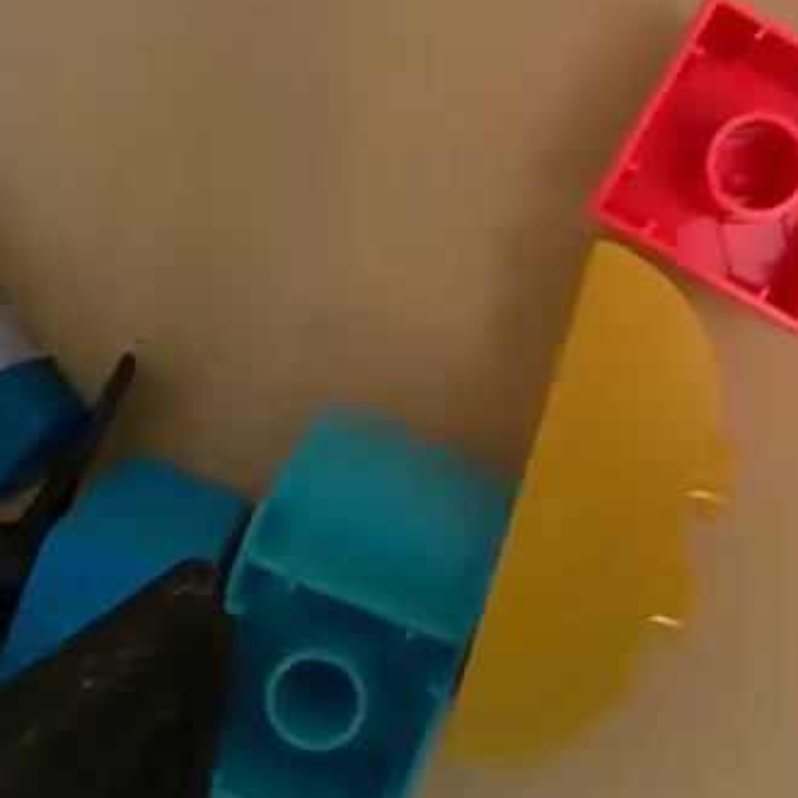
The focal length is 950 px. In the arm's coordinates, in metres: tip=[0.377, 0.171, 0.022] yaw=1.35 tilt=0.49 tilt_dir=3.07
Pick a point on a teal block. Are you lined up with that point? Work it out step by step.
Teal block: pixel (368, 591)
Going straight down, the gripper lands at: (558, 572)
Offset right in the image ~ -0.025 m
Offset up in the image ~ -0.004 m
Image right, in the arm's axes = (cos(yaw), sin(yaw)) = (cos(1.35), sin(1.35)) = (0.219, 0.976)
Image up, in the arm's axes = (-sin(yaw), cos(yaw)) = (-0.976, 0.219)
Move = offset right * image right + offset up * image up = -0.025 * (0.219, 0.976) + (-0.004) * (-0.976, 0.219) = (-0.002, -0.025) m
Target = tip + move = (0.377, 0.171) + (-0.002, -0.025) = (0.375, 0.146) m
Length of the move = sqrt((-0.002)**2 + (-0.025)**2) = 0.025 m
Lined up (within 0.02 m)? 0.025 >= 0.02, so no
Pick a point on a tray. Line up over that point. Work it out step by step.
Tray: pixel (351, 1)
Going straight down, the gripper lands at: (558, 572)
Offset right in the image ~ -0.033 m
Offset up in the image ~ 0.077 m
Image right, in the arm's axes = (cos(yaw), sin(yaw)) = (cos(1.35), sin(1.35)) = (0.219, 0.976)
Image up, in the arm's axes = (-sin(yaw), cos(yaw)) = (-0.976, 0.219)
Move = offset right * image right + offset up * image up = -0.033 * (0.219, 0.976) + 0.077 * (-0.976, 0.219) = (-0.082, -0.015) m
Target = tip + move = (0.377, 0.171) + (-0.082, -0.015) = (0.295, 0.156) m
Length of the move = sqrt((-0.082)**2 + (-0.015)**2) = 0.083 m
Lined up before moving (within 0.02 m)? 0.083 >= 0.02, so no
